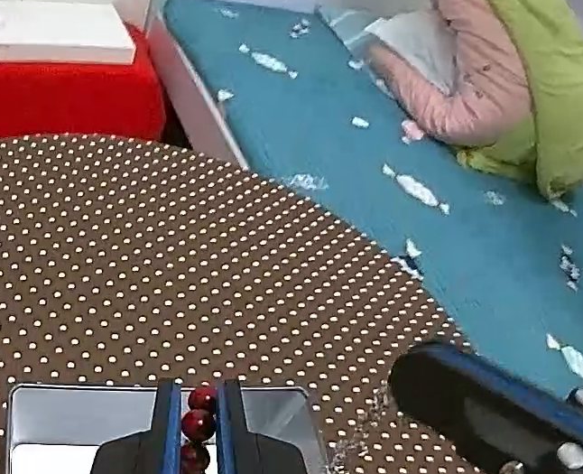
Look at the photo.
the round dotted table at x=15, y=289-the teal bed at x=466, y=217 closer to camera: round dotted table
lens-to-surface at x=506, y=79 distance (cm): 126.1
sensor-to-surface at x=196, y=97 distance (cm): 126.2
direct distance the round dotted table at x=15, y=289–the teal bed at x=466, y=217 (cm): 104.4
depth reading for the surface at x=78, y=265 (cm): 35.9
